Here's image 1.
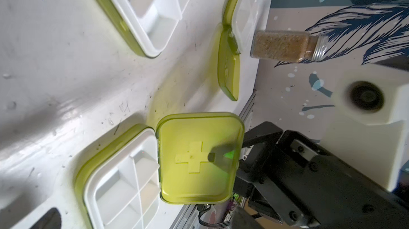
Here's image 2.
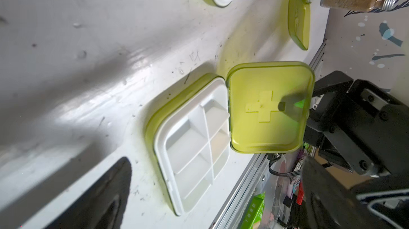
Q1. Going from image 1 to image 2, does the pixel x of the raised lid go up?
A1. yes

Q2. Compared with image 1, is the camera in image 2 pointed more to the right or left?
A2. left

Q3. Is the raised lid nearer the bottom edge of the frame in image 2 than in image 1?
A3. no

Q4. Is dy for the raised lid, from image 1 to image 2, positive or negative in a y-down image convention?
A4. negative

